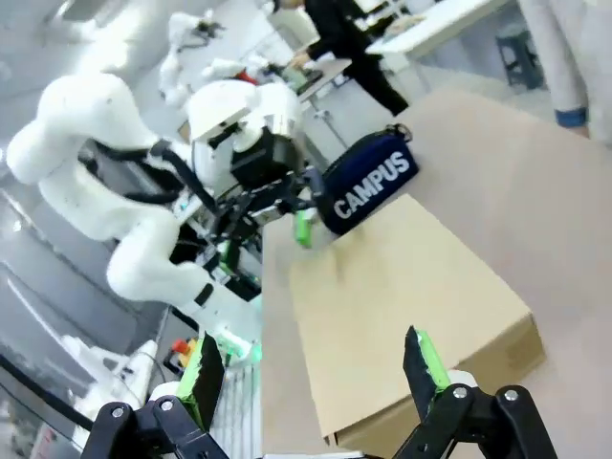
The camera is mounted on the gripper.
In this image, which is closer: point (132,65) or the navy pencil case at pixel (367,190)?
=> The navy pencil case at pixel (367,190)
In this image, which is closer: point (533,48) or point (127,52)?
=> Point (533,48)
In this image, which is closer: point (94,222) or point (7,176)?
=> Point (94,222)
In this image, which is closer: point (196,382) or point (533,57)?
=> Point (196,382)
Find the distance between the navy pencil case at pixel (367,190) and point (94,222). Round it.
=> 0.6 m
